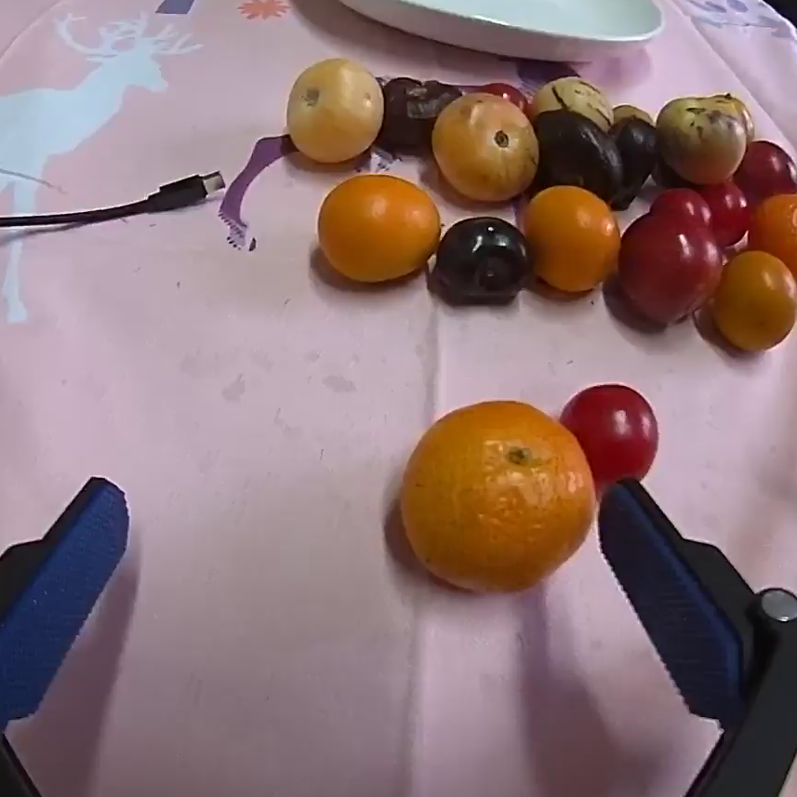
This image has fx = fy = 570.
* **the large orange mandarin seen at (496, 491) depth:** 116 mm.
* **far object the yellow-orange round fruit seen at (377, 222) vs the yellow fruit seen at (335, 105):** The yellow fruit.
* **the yellow fruit seen at (335, 105) aperture needed:** 38 mm.
* **the yellow-orange round fruit seen at (377, 222) real width:** 40 mm.
